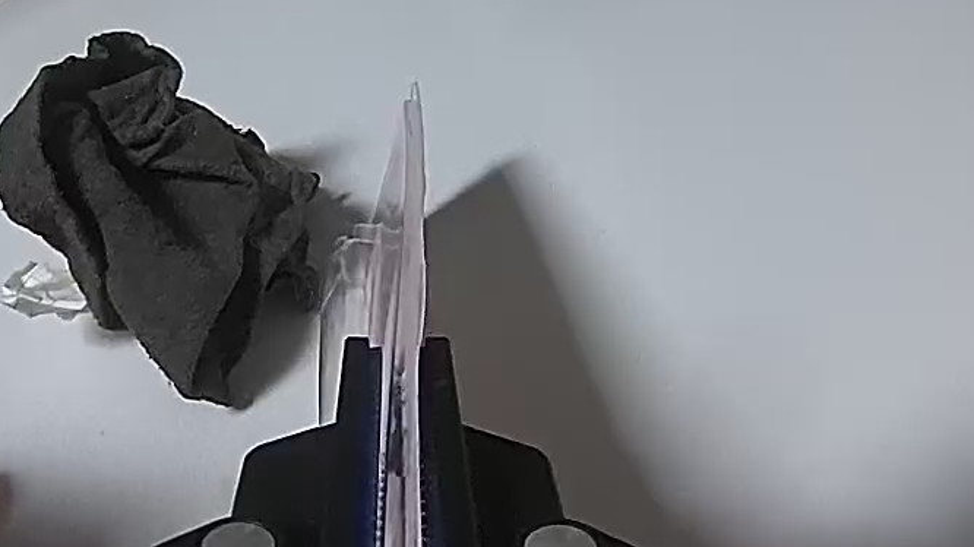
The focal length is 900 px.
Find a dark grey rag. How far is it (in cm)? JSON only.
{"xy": [168, 212], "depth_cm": 21.4}
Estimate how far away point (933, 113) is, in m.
0.237
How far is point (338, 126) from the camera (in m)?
0.315
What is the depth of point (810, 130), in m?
0.247
